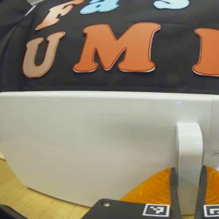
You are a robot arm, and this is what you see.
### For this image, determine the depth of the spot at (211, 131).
12.6 cm

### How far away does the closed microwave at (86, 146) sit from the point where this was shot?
17.3 cm

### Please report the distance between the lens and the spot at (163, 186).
10.2 cm

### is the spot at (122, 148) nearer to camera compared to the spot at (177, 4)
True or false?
true

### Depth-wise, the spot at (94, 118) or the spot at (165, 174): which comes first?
the spot at (165, 174)

